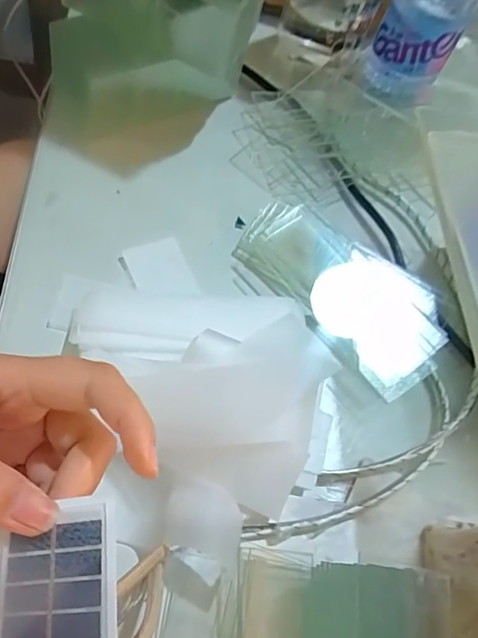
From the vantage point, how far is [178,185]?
403mm

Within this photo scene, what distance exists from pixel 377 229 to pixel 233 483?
24.0 centimetres

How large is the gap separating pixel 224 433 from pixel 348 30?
13.68 inches

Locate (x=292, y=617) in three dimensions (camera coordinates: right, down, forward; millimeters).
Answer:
(27, 155, 242)

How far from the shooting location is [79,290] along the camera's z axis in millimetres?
335

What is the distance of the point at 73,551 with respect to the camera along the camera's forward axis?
162 millimetres

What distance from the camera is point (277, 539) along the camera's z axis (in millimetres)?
266

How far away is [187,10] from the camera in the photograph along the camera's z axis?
1.294ft

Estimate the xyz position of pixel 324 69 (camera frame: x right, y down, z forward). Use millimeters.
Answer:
(60, -194, 468)

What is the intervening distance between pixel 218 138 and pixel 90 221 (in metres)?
0.131

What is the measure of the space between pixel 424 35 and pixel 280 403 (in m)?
0.322

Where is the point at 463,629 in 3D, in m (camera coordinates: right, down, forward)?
(0.105, 0.150, 0.236)

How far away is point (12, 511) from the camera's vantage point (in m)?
0.164

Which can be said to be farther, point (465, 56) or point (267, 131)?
point (465, 56)

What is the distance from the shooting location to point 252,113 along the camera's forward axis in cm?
44.1

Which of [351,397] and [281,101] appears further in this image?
[281,101]

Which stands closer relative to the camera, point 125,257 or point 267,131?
point 125,257

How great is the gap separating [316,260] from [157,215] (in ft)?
0.390

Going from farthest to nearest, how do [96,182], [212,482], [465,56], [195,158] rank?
[465,56] → [195,158] → [96,182] → [212,482]

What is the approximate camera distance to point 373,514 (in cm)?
29.0

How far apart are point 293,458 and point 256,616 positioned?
0.084m

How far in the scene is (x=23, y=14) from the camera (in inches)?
21.07

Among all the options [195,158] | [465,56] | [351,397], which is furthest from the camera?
[465,56]
